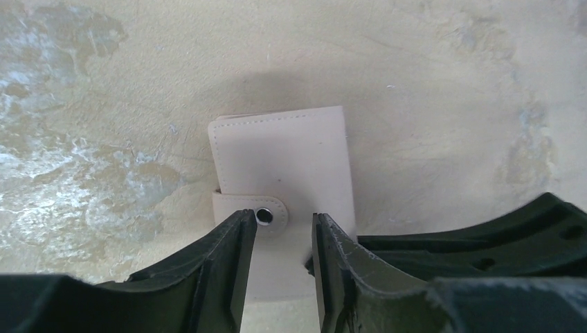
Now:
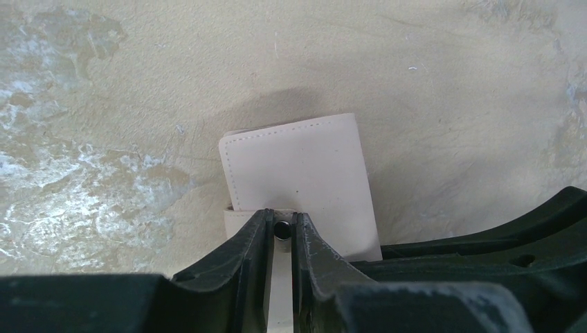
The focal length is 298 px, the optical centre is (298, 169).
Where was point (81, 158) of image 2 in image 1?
[74, 151]
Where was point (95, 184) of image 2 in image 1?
[87, 177]
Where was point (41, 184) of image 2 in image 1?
[32, 175]
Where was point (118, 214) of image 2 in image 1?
[108, 208]
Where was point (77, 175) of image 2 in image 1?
[69, 167]
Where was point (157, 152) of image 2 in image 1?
[150, 149]
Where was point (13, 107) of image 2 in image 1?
[8, 97]
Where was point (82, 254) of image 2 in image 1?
[70, 245]
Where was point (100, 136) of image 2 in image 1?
[95, 131]
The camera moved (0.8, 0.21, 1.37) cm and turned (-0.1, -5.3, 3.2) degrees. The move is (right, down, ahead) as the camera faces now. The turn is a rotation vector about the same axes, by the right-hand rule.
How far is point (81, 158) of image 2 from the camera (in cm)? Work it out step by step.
In image 1: (74, 151)
Lens distortion: small
Corrected for the turn = (74, 151) rotated by (0.1, 5.3, -3.2) degrees = (114, 163)
Shift in x = 114 - 81 = 33 px
Pixels from centre = 114 - 298 = -184 px
Depth = (focal length × move right - pixels from centre × move ahead) / shift = (298 × 0.8 - (-184) × 1.37) / 33 = (238.4 - (-252.08)) / 33 = 490.48 / 33 = 14.9 cm
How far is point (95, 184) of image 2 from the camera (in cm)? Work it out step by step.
In image 1: (87, 177)
Lens distortion: small
Corrected for the turn = (87, 177) rotated by (0.1, 5.3, -3.2) degrees = (127, 186)
Shift in x = 127 - 95 = 32 px
Pixels from centre = 127 - 298 = -171 px
Depth = (focal length × move right - pixels from centre × move ahead) / shift = (298 × 0.8 - (-171) × 1.37) / 32 = (238.4 - (-234.27)) / 32 = 472.67 / 32 = 14.8 cm
